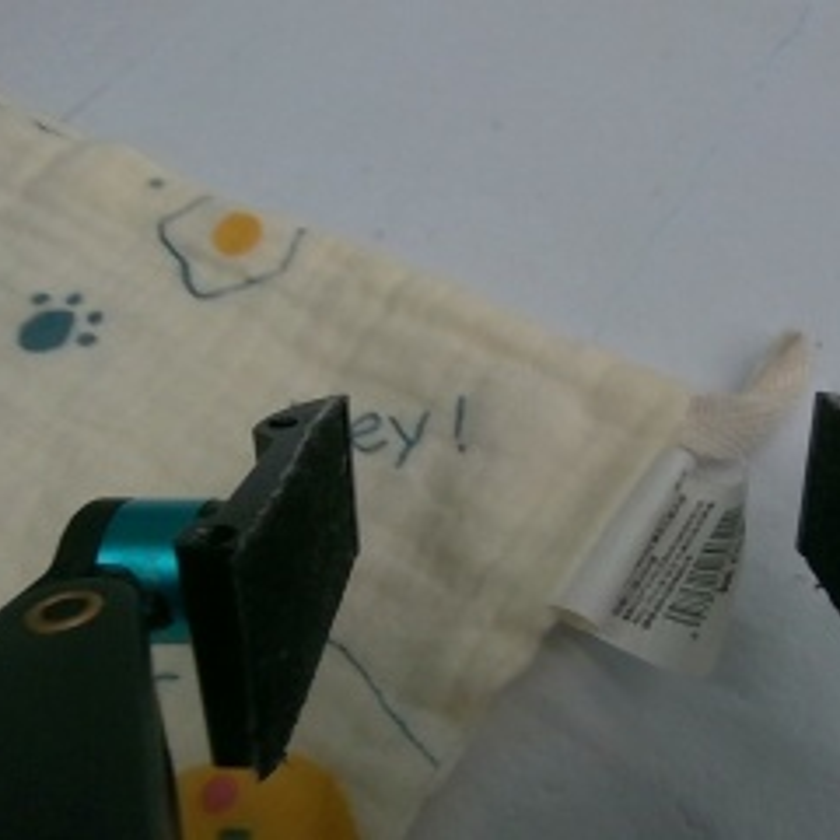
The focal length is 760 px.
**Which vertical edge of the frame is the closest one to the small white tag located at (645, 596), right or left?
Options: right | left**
right

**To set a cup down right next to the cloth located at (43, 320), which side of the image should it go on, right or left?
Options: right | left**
left

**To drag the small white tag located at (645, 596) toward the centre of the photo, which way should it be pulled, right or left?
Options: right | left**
left

